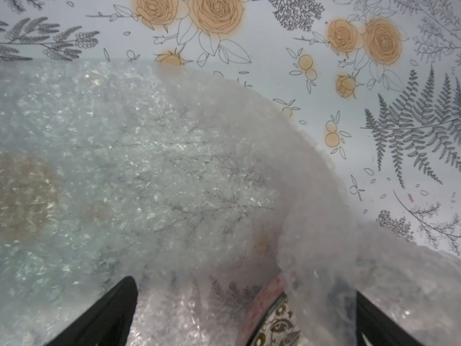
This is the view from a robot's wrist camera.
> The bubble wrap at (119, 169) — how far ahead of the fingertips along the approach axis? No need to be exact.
5 centimetres
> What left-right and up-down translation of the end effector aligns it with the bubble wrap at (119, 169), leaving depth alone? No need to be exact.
Left by 7 centimetres; up by 3 centimetres
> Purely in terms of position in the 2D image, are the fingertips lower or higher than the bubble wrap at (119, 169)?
Lower
